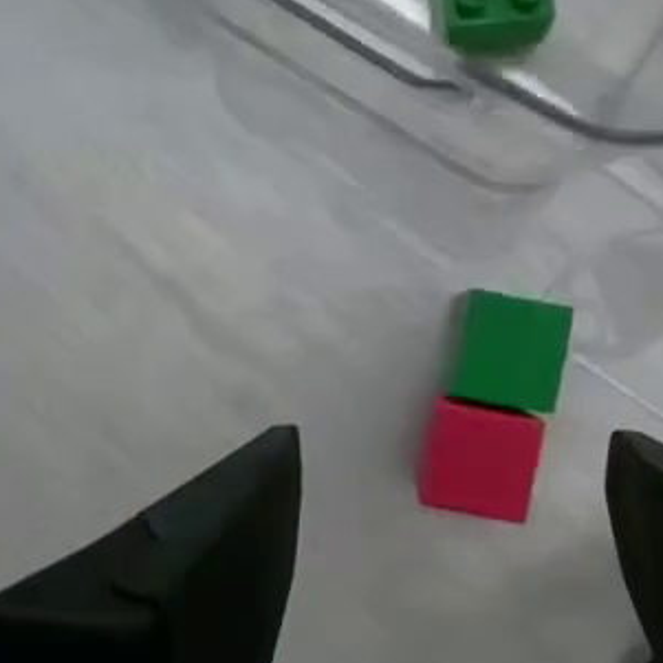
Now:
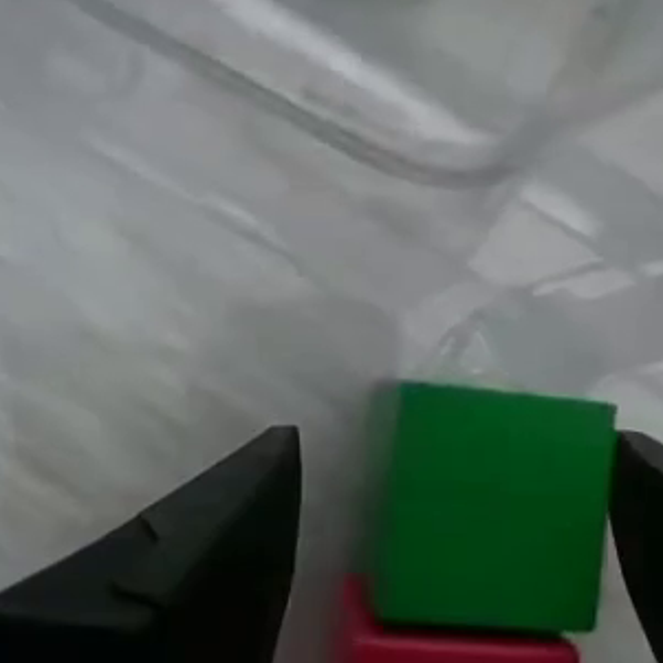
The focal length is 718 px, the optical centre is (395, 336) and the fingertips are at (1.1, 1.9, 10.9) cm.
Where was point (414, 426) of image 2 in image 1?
[477, 312]
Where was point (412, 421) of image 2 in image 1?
[476, 309]
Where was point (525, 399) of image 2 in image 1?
[532, 302]
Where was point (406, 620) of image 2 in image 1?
[462, 396]
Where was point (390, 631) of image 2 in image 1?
[456, 401]
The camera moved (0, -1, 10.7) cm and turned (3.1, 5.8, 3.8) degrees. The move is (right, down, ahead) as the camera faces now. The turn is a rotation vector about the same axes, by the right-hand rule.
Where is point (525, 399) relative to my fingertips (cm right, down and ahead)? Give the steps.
Match in image 1: (532, 302)
Lens distortion: small
With the camera's turn undone = (532, 302) rotated by (-3.1, -5.8, -3.8) degrees = (457, 335)
Parallax in x = 457 - 525 = -68 px
Pixels from centre = 457 - 395 = 62 px
Depth = (focal length · move right - pixels from centre · move ahead) / parallax = (718 · 0 - 62 · 10.7) / (-68) = (0 - 663.4) / (-68) = -663.4 / (-68) = 9.8 cm
Right of the camera = (x - centre x) · depth / focal length = (525 - 395) · 9.8 / 718 = 1.8 cm
Down from the camera = (y - centre y) · depth / focal length = (399 - 336) · 9.8 / 718 = 0.9 cm
From the fingertips = (right, down, depth) - fingertips = (1.8, 0.9, 9.8) - (1.1, 1.9, 10.9) = (0.7, -1.0, -1.1) cm
Would closing now pinch that exact spot? maybe
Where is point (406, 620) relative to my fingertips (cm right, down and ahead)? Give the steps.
Match in image 1: (462, 396)
Lens distortion: small
With the camera's turn undone = (462, 396) rotated by (-3.1, -5.8, -3.8) degrees = (394, 433)
Parallax in y = 433 - 620 = -187 px
Pixels from centre = 433 - 336 = 97 px
Depth = (focal length · move down - pixels from centre · move ahead) / parallax = (718 · (-1) - 97 · 10.7) / (-187) = (-718 - 1037.9) / (-187) = -1755.9 / (-187) = 9.4 cm
Right of the camera = (x - centre x) · depth / focal length = (406 - 395) · 9.4 / 718 = 0.1 cm
Down from the camera = (y - centre y) · depth / focal length = (620 - 336) · 9.4 / 718 = 3.7 cm
From the fingertips = (right, down, depth) - fingertips = (0.1, 3.7, 9.4) - (1.1, 1.9, 10.9) = (-1.0, 1.8, -1.5) cm
Would closing now pinch that exact spot? maybe
